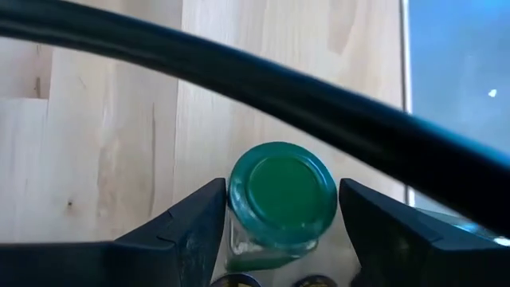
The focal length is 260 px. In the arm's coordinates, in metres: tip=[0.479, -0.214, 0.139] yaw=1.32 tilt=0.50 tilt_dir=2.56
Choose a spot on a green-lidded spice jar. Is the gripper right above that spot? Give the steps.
Green-lidded spice jar: at (282, 192)
Going straight down, the gripper lands at: (283, 188)
Offset right in the image ≈ -0.003 m
Offset up in the image ≈ -0.002 m
Image right, in the arm's axes = (cos(yaw), sin(yaw)) = (cos(1.32), sin(1.32)) = (0.248, 0.969)
Image up, in the arm's axes = (-sin(yaw), cos(yaw)) = (-0.969, 0.248)
Move = offset right × image right + offset up × image up = -0.003 × (0.248, 0.969) + (-0.002) × (-0.969, 0.248) = (0.001, -0.003) m
New position = tip + move = (0.479, -0.214) + (0.001, -0.003) = (0.480, -0.217) m
Distance to move = √(0.001² + (-0.003)²) = 0.003 m
Lined up (within 0.02 m)? 0.003 < 0.02, so yes
